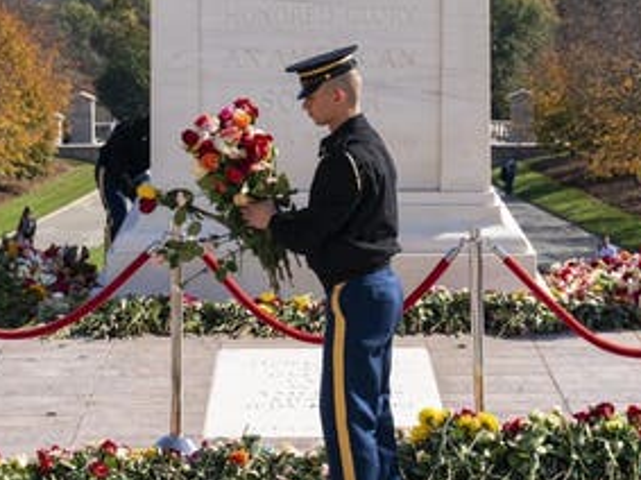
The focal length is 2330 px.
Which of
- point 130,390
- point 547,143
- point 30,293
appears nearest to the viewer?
point 130,390

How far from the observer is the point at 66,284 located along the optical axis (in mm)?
13280

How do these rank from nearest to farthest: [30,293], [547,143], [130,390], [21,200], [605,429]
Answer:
[605,429]
[130,390]
[30,293]
[21,200]
[547,143]

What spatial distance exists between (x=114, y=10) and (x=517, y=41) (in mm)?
12589

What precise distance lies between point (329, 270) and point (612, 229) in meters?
18.5

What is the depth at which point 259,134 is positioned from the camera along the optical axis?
8.41 meters

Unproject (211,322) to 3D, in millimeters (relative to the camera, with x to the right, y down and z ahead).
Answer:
(-588, 447, 12606)

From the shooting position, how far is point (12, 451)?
9890 mm

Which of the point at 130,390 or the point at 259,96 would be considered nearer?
the point at 130,390

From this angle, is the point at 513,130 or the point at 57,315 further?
the point at 513,130

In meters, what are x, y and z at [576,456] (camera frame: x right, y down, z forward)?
(0.98, 0.82, 8.90)

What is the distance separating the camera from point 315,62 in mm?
8017

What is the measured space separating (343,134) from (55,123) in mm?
29913

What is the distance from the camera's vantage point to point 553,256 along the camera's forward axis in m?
22.8

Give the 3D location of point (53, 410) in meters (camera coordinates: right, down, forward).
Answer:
(-1.23, 0.78, 10.69)

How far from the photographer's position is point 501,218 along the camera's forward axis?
13.6 m

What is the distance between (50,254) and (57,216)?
1528cm

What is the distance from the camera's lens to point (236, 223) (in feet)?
27.8

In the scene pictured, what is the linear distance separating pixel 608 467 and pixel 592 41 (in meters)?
31.4

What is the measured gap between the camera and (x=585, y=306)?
12.9 metres

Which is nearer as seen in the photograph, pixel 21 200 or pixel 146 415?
pixel 146 415

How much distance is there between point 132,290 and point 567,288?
2456 millimetres

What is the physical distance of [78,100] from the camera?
45018 millimetres
